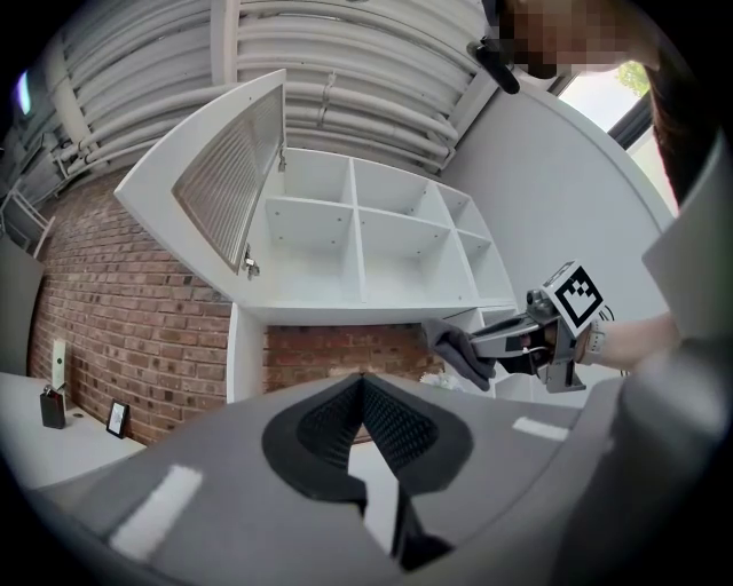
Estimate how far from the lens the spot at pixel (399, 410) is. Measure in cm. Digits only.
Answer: 7.2
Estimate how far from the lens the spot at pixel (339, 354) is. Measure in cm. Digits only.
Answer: 63.8
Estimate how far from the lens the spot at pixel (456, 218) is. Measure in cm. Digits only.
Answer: 94.0
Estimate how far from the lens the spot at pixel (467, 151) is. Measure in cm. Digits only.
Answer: 113.9
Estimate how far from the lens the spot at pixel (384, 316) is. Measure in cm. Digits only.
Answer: 52.1
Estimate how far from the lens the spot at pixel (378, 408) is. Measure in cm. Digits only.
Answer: 8.6
